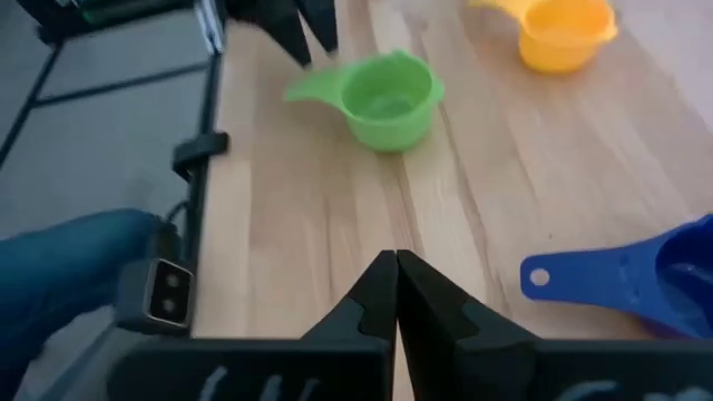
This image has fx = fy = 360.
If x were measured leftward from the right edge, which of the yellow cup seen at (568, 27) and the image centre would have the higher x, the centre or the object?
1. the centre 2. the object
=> 1. the centre
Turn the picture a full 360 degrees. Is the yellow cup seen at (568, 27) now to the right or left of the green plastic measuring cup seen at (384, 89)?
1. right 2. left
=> 1. right
